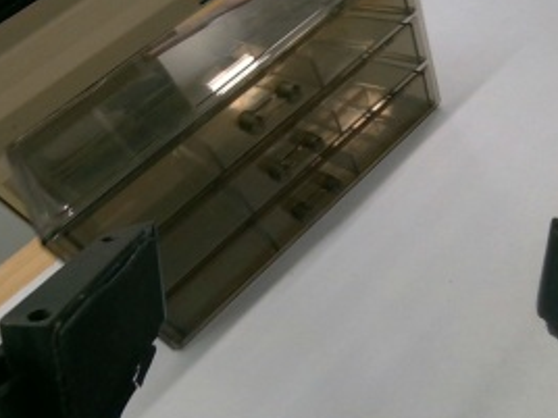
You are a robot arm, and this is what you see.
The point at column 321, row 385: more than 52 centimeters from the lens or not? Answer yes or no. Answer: no
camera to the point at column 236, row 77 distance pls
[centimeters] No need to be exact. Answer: around 22 centimeters
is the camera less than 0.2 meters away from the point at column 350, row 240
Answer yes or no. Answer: no
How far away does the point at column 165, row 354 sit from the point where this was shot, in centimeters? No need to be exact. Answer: around 26 centimeters
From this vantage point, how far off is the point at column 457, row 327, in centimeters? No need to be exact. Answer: around 20 centimeters
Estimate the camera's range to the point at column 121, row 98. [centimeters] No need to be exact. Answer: around 27 centimeters
